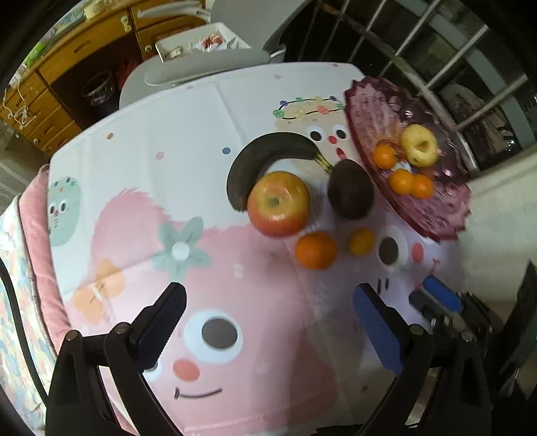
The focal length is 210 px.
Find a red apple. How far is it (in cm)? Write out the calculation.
Pixel: (279, 203)
Edges: (279, 171), (279, 237)
Size in pixels = 237 - 171 = 66 px
True size ≈ 6.4 cm
Depth = focal length * true size / size in pixels = 210 * 6.4 / 66 = 20.4 cm
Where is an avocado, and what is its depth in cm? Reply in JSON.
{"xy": [351, 189], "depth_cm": 20.6}
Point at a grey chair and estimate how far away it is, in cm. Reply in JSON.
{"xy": [201, 67], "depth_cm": 25.2}
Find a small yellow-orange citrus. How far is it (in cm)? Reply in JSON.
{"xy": [361, 240], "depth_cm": 22.3}
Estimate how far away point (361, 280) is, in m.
0.240
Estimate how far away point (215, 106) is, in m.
0.258
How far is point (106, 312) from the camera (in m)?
0.188
